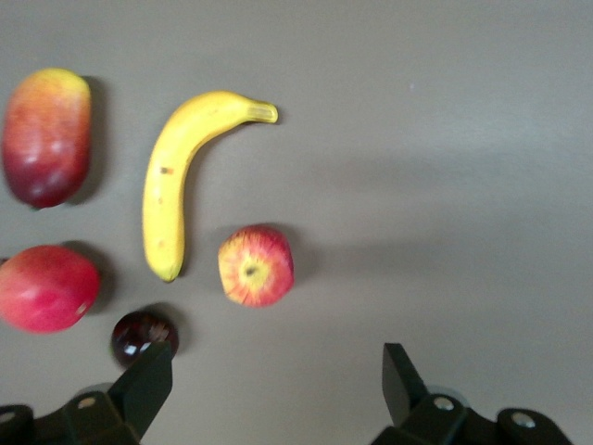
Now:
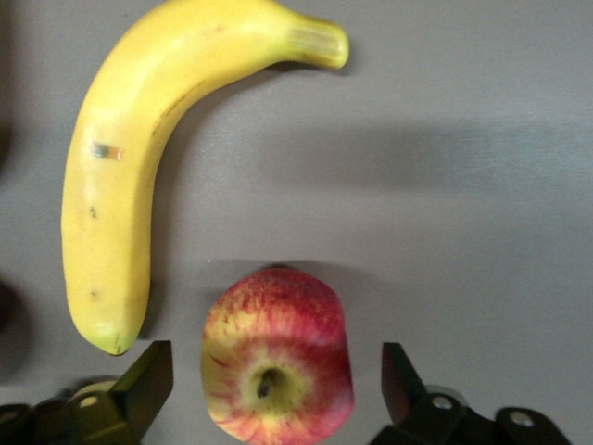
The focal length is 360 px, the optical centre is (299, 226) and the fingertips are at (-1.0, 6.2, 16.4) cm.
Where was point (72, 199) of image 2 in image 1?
[149, 195]
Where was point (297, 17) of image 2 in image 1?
[251, 102]
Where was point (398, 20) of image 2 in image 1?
[302, 96]
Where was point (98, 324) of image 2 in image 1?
[162, 260]
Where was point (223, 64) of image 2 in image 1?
[218, 125]
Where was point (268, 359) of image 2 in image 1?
[250, 257]
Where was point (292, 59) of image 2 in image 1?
[250, 120]
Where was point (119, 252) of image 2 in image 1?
[173, 220]
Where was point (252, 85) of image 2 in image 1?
[232, 133]
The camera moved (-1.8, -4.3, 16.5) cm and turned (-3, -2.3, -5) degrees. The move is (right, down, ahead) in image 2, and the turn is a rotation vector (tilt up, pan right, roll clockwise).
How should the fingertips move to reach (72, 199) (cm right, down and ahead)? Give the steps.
Match in image 1: (149, 195)
Lens distortion: small
Without the rotation = (149, 195) rotated by (3, 2.3, 5) degrees = (169, 164)
Shift in x = 169 - 72 = 97 px
Pixels from centre = 169 - 299 = -130 px
Depth = (focal length * move right - pixels from centre * move ahead) / shift = (360 * (-1.8) - (-130) * 16.5) / 97 = (-648 - (-2145)) / 97 = 1497 / 97 = 15.4 cm
Right of the camera = (x - centre x) * depth / focal length = (72 - 299) * 15.4 / 360 = -9.7 cm
Down from the camera = (y - centre y) * depth / focal length = (199 - 226) * 15.4 / 360 = -1.2 cm
Offset = (right, down, depth) - fingertips = (-9.7, -1.2, 15.4) - (-1.0, 6.2, 16.4) = (-8.7, -7.4, -1.0) cm
Between the fingers? no
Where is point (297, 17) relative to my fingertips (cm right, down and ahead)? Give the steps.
Match in image 1: (251, 102)
Lens distortion: small
Without the rotation = (251, 102) rotated by (3, 2.3, 5) degrees = (277, 78)
Shift in y = 78 - 17 = 61 px
Pixels from centre = 78 - 226 = -148 px
Depth = (focal length * move down - pixels from centre * move ahead) / shift = (360 * (-4.3) - (-148) * 16.5) / 61 = (-1548 - (-2442)) / 61 = 894 / 61 = 14.7 cm
Right of the camera = (x - centre x) * depth / focal length = (297 - 299) * 14.7 / 360 = -0.1 cm
Down from the camera = (y - centre y) * depth / focal length = (17 - 226) * 14.7 / 360 = -8.5 cm
Offset = (right, down, depth) - fingertips = (-0.1, -8.5, 14.7) - (-1.0, 6.2, 16.4) = (0.9, -14.7, -1.7) cm
Between the fingers? no
